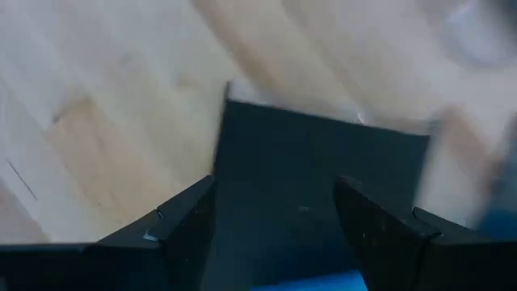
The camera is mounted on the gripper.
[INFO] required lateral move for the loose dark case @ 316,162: right
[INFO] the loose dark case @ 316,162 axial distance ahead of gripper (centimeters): 4.7
